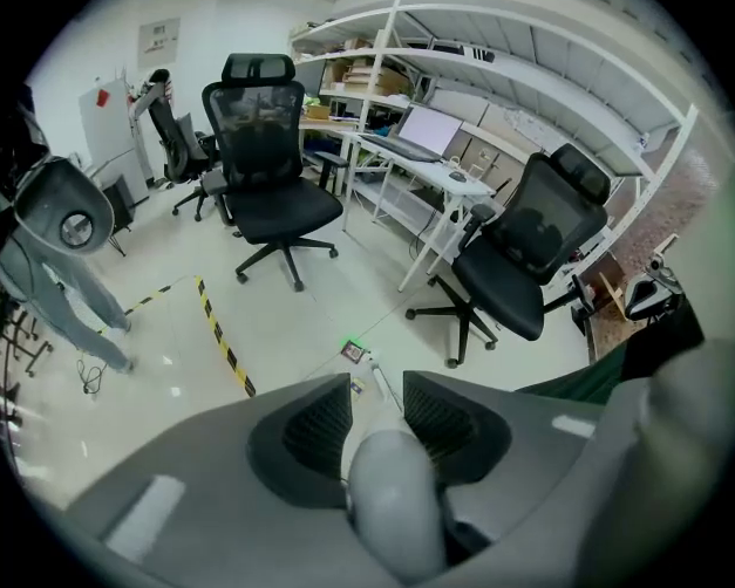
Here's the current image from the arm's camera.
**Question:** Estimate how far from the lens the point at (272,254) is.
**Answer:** Around 1.12 m.

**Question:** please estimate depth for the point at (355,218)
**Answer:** Around 1.57 m.

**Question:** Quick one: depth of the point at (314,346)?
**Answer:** Around 0.87 m.

